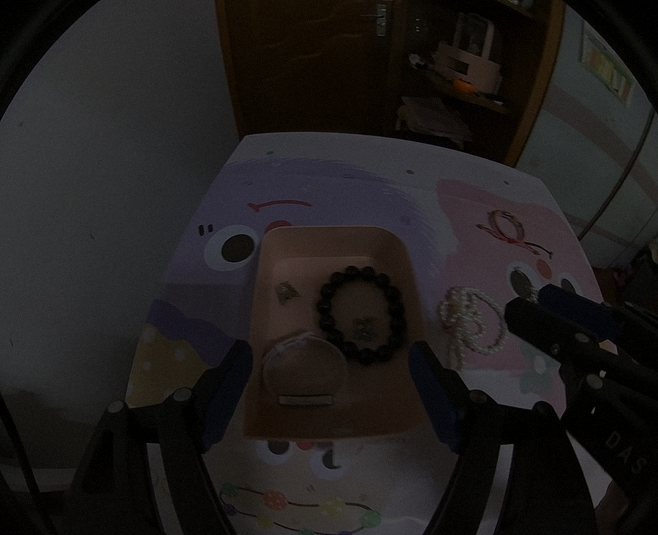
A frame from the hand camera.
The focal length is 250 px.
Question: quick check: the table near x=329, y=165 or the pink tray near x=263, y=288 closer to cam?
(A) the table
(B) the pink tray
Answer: B

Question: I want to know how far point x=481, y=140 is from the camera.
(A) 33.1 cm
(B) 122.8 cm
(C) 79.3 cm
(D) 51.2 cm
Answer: C

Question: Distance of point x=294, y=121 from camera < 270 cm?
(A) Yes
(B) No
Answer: A

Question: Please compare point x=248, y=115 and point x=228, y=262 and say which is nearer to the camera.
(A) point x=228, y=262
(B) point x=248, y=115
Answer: A

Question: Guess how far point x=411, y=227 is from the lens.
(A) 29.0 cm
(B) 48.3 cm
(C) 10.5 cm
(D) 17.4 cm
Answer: A

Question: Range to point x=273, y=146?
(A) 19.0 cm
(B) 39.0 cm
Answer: B

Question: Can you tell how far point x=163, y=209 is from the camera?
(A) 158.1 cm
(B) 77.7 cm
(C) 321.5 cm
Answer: B

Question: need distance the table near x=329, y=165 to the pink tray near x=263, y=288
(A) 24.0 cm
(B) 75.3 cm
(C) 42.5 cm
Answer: A

